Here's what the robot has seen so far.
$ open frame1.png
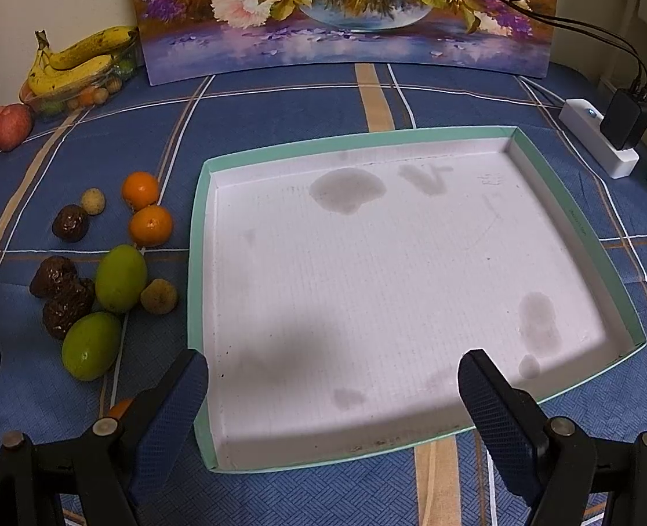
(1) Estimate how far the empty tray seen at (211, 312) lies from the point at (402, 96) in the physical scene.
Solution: 30.0 cm
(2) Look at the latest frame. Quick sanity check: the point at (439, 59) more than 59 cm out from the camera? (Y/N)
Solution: N
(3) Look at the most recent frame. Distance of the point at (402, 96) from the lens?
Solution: 35.7 cm
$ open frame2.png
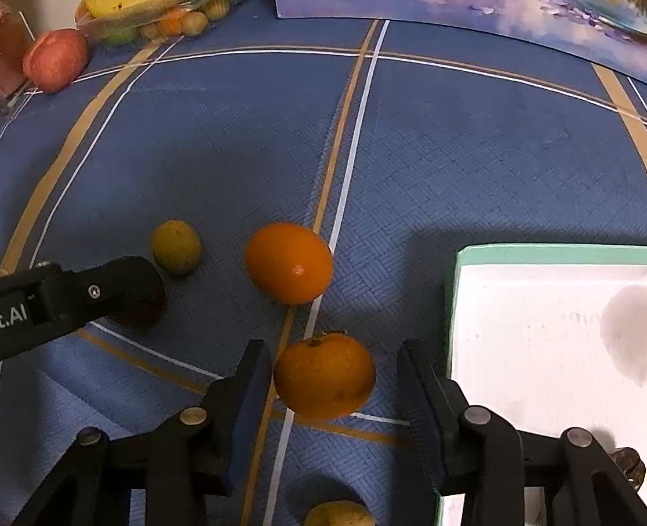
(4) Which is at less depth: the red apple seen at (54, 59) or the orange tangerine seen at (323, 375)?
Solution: The orange tangerine
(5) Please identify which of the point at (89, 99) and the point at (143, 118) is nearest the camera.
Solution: The point at (143, 118)
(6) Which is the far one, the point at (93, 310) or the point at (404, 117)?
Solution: The point at (404, 117)
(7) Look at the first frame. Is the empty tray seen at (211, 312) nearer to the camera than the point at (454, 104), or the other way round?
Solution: The empty tray seen at (211, 312)
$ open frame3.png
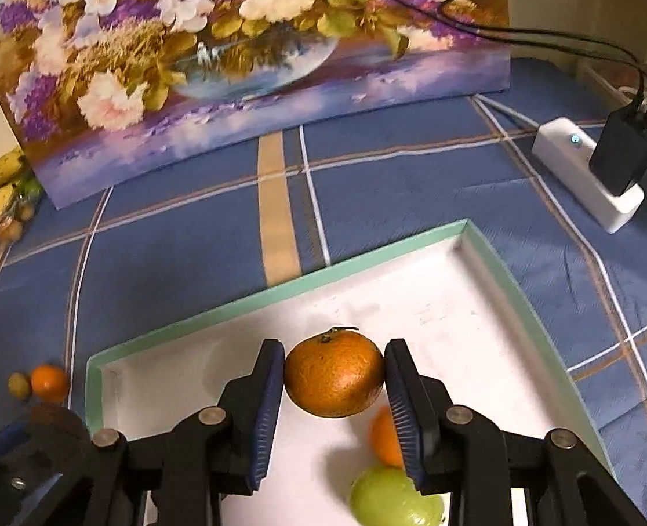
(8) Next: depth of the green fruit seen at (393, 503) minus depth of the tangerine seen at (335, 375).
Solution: 2.8 cm
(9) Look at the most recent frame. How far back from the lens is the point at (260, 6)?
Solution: 26.3 cm
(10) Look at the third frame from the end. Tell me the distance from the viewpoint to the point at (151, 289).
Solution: 22.1 cm
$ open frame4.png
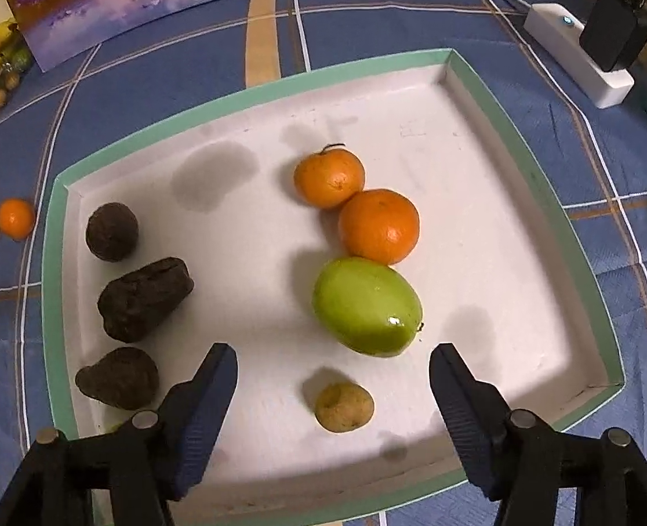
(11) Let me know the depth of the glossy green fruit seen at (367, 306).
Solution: 14.1 cm
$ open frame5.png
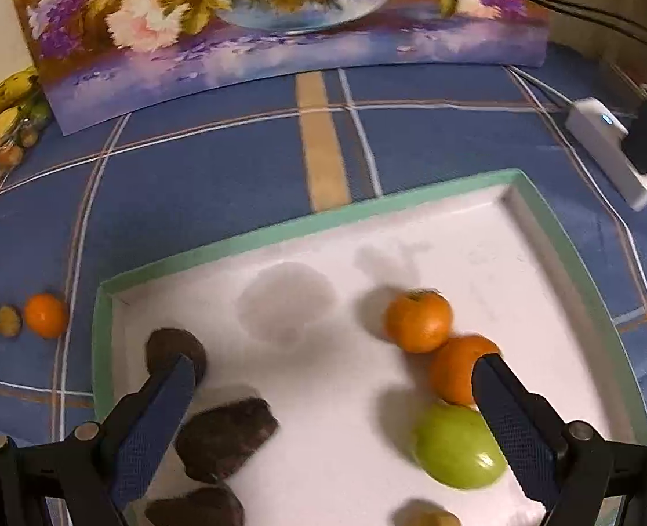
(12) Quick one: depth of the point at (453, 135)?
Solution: 26.7 cm
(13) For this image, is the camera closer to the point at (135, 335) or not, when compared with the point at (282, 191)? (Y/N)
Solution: Y
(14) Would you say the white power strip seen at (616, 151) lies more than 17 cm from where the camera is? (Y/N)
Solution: Y
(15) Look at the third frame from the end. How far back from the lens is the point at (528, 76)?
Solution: 36.4 cm
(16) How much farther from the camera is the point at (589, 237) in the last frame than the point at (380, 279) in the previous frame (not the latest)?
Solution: 6.9 cm
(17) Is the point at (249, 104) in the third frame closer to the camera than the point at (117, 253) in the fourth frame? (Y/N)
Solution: N
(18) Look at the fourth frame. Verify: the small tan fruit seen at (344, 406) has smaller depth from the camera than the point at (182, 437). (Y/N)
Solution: N
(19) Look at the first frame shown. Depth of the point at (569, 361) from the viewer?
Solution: 19.6 cm
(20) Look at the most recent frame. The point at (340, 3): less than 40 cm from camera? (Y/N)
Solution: Y
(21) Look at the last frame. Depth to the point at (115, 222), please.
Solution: 25.0 cm
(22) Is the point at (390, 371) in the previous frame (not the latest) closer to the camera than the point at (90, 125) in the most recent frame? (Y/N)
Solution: Y
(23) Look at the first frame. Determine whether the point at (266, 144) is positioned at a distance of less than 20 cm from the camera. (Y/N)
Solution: N
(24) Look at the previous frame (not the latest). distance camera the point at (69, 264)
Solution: 19.4 cm
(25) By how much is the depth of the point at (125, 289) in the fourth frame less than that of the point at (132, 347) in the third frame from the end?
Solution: 6.0 cm
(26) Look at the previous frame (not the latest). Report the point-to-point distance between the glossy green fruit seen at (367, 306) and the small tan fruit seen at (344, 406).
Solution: 4.5 cm
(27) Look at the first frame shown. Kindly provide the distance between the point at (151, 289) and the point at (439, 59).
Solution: 44.4 cm
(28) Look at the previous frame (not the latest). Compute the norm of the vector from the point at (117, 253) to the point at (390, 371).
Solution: 16.2 cm
